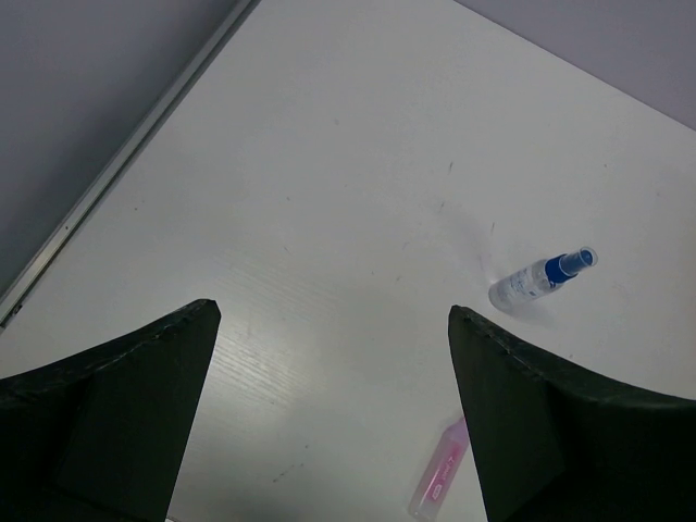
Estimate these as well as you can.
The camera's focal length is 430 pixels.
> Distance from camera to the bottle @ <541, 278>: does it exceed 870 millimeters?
No
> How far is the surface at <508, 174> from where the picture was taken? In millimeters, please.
515 millimeters
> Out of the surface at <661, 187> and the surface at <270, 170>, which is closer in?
The surface at <270, 170>
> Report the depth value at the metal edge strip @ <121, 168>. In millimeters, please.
424 millimeters
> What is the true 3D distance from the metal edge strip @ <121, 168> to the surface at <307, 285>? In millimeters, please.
221 millimeters
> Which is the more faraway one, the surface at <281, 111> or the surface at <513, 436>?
The surface at <281, 111>
